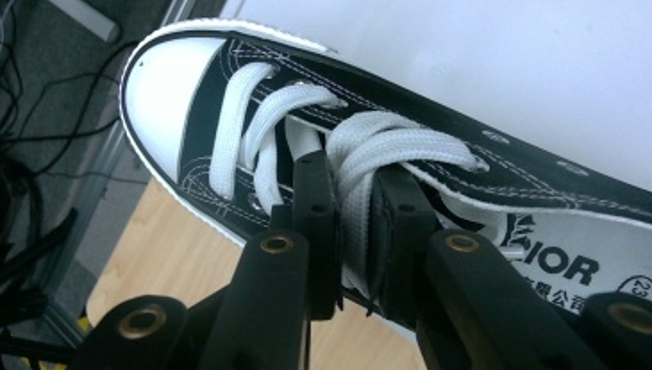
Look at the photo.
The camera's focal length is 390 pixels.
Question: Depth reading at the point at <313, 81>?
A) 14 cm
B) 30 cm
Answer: A) 14 cm

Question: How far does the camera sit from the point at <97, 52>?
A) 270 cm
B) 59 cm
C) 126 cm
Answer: C) 126 cm

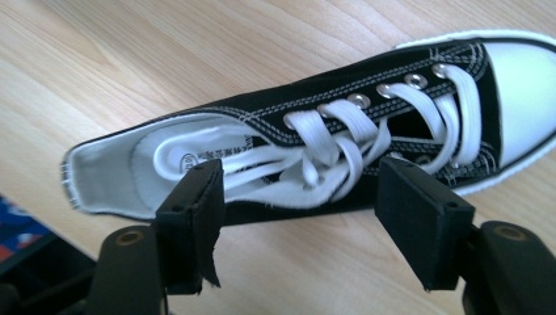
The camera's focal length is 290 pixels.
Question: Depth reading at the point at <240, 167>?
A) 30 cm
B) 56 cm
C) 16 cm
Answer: C) 16 cm

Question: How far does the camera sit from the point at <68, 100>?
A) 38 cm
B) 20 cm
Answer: B) 20 cm

